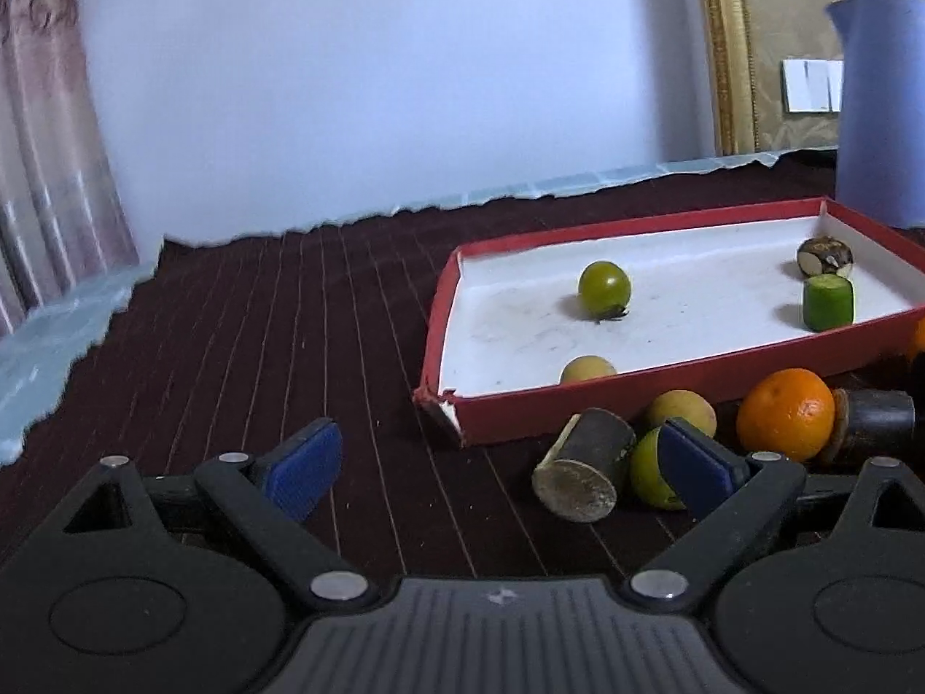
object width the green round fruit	34 mm
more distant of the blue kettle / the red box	the blue kettle
